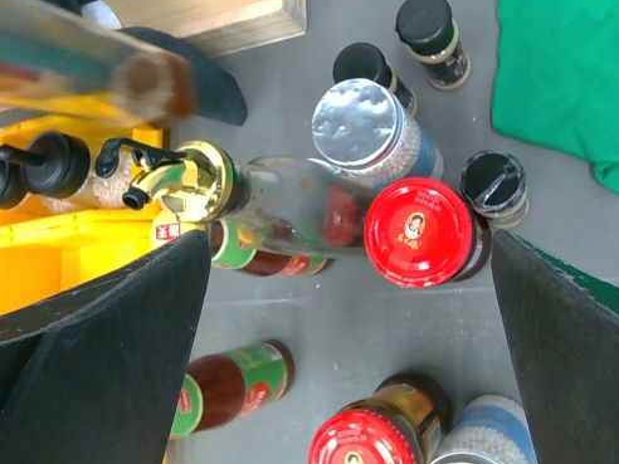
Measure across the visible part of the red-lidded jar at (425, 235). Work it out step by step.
Actual size ≈ 6.5 cm
Edge pixels: (384, 276), (462, 199)
Size in pixels = √((462 − 384)² + (276 − 199)²) = 110 px
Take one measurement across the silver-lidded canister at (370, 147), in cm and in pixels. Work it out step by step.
Actual size ≈ 5.1 cm
Edge pixels: (347, 170), (406, 112)
Size in pixels = √((406 − 347)² + (170 − 112)²) = 83 px
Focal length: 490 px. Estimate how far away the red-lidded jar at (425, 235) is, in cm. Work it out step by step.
Depth = focal length × actual size ÷ size in pixels = 490 × 6.5 ÷ 110 = 29.0 cm
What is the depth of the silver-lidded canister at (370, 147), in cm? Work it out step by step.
Depth = focal length × actual size ÷ size in pixels = 490 × 5.1 ÷ 83 = 30.1 cm
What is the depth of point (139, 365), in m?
0.103
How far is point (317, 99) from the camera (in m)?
0.490
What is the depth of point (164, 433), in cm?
11.5
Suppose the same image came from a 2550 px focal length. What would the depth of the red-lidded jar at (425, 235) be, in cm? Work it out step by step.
Depth = focal length × actual size ÷ size in pixels = 2550 × 6.5 ÷ 110 = 150.7 cm
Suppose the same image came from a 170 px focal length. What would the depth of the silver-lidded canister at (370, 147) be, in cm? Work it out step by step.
Depth = focal length × actual size ÷ size in pixels = 170 × 5.1 ÷ 83 = 10.4 cm
